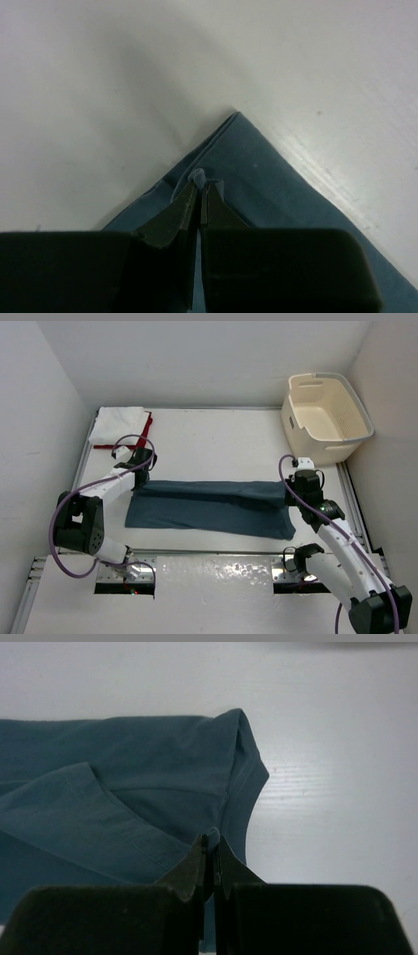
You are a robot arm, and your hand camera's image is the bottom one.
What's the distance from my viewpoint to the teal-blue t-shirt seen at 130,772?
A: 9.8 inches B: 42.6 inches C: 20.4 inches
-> A
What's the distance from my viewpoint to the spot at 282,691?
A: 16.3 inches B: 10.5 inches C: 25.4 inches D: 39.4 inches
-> B
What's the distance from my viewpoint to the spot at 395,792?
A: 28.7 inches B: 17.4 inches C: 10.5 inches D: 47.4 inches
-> C
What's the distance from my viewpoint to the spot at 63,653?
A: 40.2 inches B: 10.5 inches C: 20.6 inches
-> B
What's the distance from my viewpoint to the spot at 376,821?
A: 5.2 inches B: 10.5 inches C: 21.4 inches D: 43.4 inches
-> B
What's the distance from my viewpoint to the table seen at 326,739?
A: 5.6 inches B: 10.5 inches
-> B
